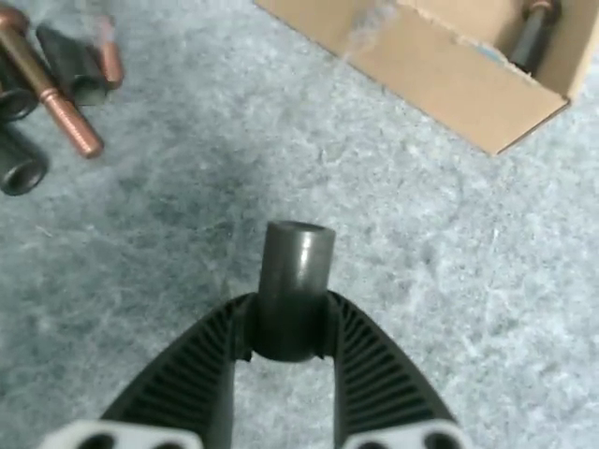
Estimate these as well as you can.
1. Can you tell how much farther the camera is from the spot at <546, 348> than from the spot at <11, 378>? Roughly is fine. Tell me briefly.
47 millimeters more distance.
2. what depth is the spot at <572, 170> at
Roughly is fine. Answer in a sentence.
The camera is 224 millimeters from the spot at <572, 170>.
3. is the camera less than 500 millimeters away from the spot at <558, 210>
Yes
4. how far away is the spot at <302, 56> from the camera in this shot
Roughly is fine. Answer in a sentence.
I'd estimate 208 millimeters.
